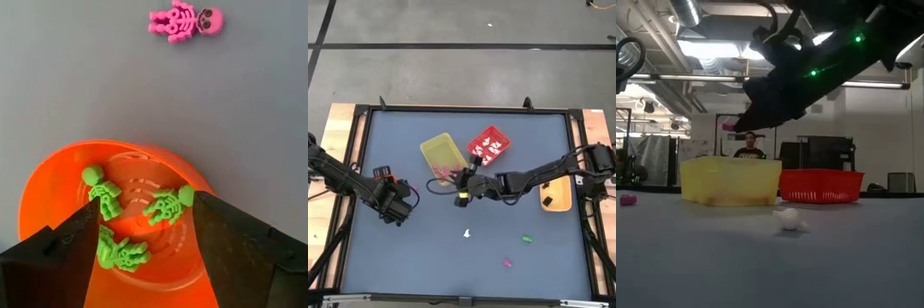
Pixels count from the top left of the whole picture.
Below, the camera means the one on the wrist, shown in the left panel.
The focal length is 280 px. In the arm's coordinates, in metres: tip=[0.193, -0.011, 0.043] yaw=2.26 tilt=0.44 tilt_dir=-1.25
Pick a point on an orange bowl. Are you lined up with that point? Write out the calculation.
Orange bowl: at (44, 193)
Going straight down, the gripper lands at: (171, 173)
Offset right in the image ~ -0.068 m
Offset up in the image ~ -0.012 m
Image right, in the arm's axes = (cos(yaw), sin(yaw)) = (cos(2.26), sin(2.26)) = (-0.636, 0.772)
Image up, in the arm's axes = (-sin(yaw), cos(yaw)) = (-0.772, -0.636)
Move = offset right * image right + offset up * image up = -0.068 * (-0.636, 0.772) + (-0.012) * (-0.772, -0.636) = (0.053, -0.045) m
Goal = tip + move = (0.193, -0.011) + (0.053, -0.045) = (0.246, -0.056) m
Length of the move = sqrt(0.053**2 + (-0.045)**2) = 0.070 m
Lined up (within 0.02 m)? 0.070 >= 0.02, so no
